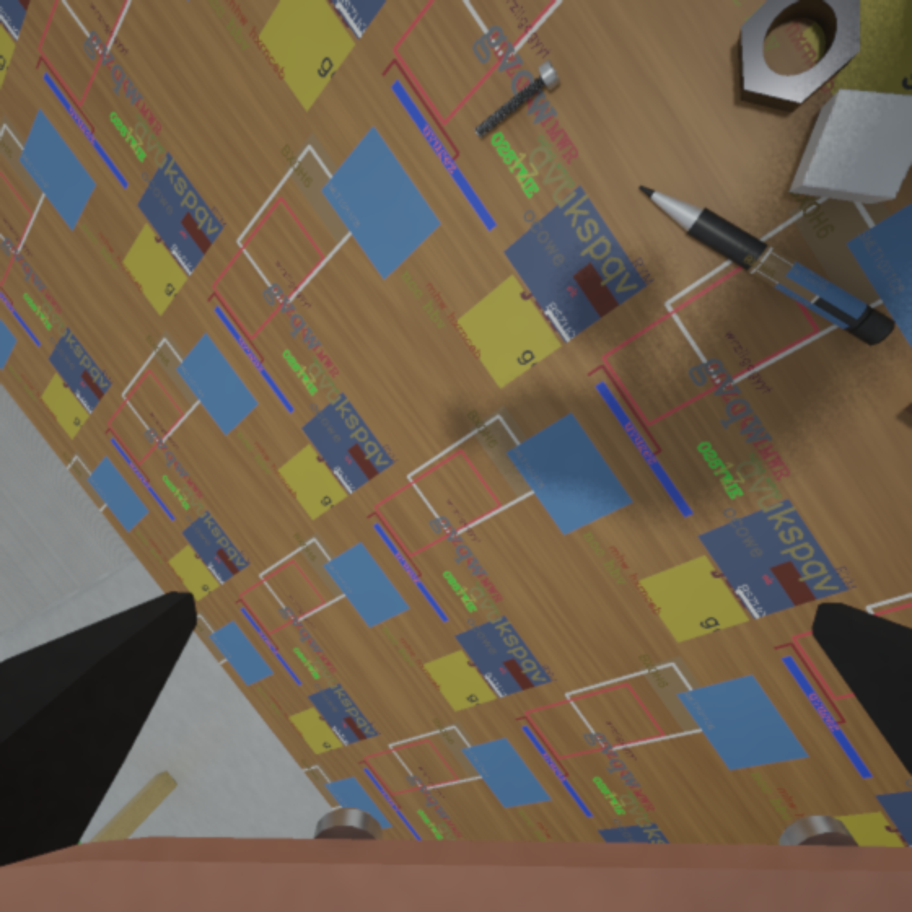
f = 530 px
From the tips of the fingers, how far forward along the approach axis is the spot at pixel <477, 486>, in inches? about 7.7 inches
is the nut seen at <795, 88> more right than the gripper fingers yes
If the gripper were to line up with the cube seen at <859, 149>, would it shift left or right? right
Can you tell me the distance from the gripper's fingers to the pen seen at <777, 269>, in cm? about 18.3 centimeters
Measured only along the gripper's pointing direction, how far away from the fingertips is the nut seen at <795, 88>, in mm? about 127 millimeters
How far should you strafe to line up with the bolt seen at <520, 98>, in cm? 1.8 centimeters to the right
